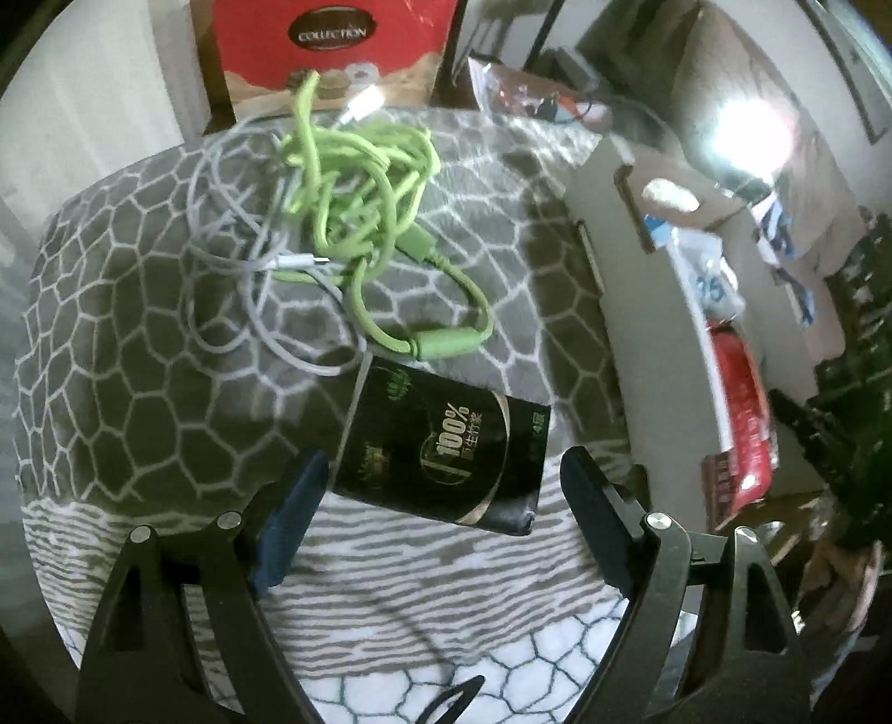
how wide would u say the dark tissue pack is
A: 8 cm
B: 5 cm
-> B
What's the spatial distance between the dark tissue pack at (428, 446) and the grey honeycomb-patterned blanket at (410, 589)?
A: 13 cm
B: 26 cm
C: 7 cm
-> C
